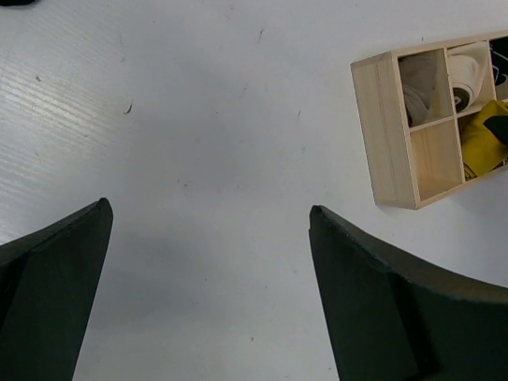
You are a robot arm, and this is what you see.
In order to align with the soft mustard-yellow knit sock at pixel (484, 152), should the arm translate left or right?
Right, I think.
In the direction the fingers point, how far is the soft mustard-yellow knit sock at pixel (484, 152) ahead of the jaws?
About 7.3in along the axis.
